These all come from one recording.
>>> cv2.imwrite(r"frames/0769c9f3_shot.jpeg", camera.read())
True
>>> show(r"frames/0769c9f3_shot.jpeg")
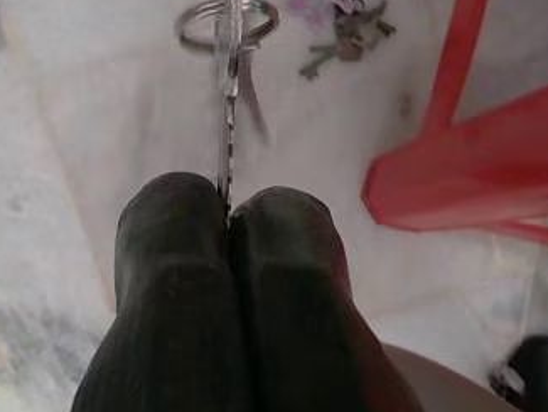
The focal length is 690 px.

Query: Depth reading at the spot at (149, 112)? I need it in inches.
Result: Approx. 25.6 inches.
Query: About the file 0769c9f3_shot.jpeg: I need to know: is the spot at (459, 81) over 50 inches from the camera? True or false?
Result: False.
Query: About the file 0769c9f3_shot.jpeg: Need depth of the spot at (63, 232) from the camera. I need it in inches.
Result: Approx. 25.2 inches.
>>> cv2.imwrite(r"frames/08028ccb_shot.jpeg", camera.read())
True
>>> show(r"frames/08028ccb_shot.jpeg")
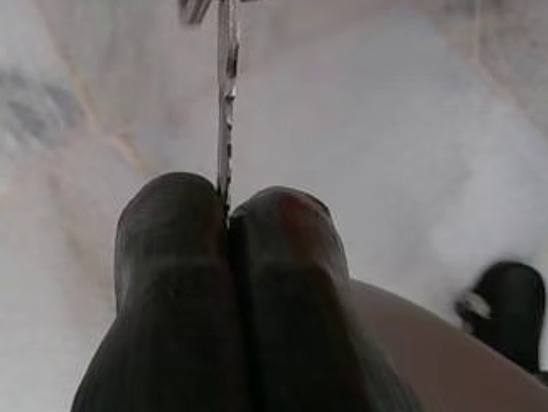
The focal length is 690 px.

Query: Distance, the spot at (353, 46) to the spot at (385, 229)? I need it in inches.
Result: Approx. 6.8 inches.
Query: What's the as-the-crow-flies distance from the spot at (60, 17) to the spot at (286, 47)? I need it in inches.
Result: Approx. 8.4 inches.
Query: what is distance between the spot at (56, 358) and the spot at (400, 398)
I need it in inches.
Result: Approx. 24.4 inches.
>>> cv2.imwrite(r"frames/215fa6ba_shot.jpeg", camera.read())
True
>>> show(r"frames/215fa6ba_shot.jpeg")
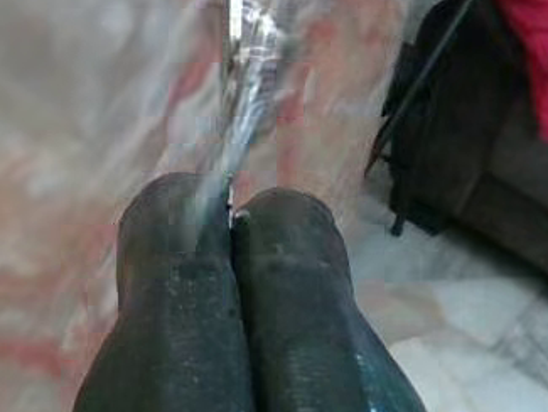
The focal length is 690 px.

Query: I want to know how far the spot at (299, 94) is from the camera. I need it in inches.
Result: Approx. 23.1 inches.
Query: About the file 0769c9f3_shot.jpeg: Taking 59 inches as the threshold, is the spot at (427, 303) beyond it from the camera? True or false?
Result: False.
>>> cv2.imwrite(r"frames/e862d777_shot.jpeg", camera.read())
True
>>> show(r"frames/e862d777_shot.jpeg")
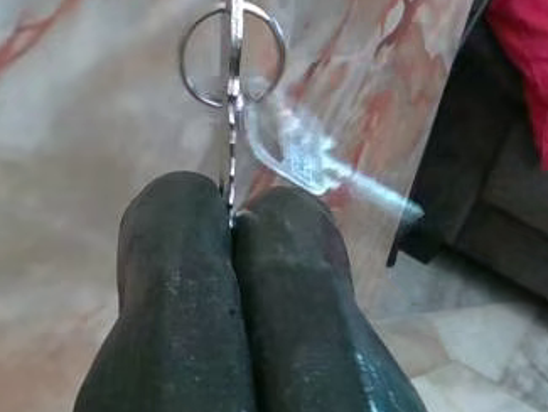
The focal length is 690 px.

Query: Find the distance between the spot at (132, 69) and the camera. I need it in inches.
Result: Approx. 10.0 inches.
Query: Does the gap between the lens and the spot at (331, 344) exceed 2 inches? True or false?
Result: True.
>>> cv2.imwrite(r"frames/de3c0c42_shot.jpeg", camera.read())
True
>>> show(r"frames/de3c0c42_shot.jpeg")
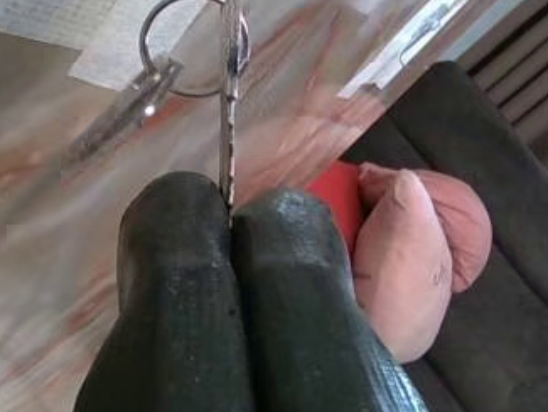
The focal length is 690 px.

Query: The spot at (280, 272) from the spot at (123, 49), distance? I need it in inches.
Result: Approx. 3.3 inches.
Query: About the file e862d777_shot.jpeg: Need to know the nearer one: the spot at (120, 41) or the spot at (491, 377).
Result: The spot at (120, 41).
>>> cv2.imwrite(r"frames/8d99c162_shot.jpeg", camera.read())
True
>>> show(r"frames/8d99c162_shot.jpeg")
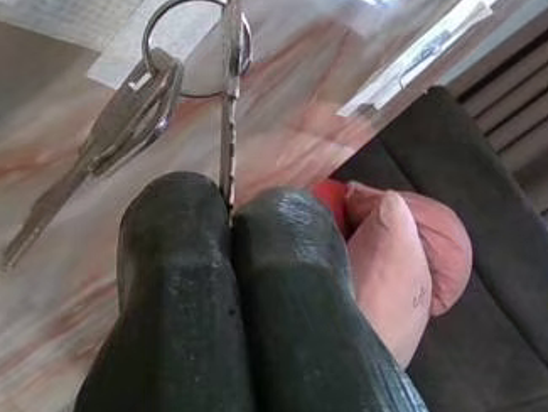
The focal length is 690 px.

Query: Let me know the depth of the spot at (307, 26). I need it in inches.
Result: Approx. 8.3 inches.
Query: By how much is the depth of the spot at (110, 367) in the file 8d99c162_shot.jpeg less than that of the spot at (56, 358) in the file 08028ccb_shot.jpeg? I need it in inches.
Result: 22.4 inches.
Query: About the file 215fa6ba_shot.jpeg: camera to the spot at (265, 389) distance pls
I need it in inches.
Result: Approx. 2.5 inches.
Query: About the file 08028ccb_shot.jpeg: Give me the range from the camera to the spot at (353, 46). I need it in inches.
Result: Approx. 25.7 inches.
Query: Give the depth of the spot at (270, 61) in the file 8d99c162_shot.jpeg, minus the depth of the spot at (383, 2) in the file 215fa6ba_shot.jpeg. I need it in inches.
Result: -16.4 inches.
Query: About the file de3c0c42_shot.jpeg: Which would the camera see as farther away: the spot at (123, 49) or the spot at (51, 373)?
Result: The spot at (51, 373).
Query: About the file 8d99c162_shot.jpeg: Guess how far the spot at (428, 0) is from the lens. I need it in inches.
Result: Approx. 12.2 inches.
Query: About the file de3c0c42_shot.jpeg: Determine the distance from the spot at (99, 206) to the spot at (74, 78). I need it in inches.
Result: Approx. 3.0 inches.
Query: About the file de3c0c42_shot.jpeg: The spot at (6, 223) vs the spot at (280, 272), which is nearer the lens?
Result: The spot at (280, 272).
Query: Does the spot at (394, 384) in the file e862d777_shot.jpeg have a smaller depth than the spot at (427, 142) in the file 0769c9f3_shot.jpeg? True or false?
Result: True.
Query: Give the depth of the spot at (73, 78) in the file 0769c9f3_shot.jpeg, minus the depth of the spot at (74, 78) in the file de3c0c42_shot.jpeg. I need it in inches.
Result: 19.9 inches.
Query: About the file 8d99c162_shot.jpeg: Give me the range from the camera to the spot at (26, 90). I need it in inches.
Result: Approx. 4.8 inches.
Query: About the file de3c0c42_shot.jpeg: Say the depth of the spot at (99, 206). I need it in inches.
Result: Approx. 8.1 inches.
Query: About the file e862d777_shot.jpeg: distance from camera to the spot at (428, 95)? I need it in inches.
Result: Approx. 24.1 inches.
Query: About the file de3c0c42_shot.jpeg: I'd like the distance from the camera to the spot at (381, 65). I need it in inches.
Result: Approx. 15.6 inches.
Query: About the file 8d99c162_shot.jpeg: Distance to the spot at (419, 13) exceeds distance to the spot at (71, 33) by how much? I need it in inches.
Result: Approx. 7.9 inches.
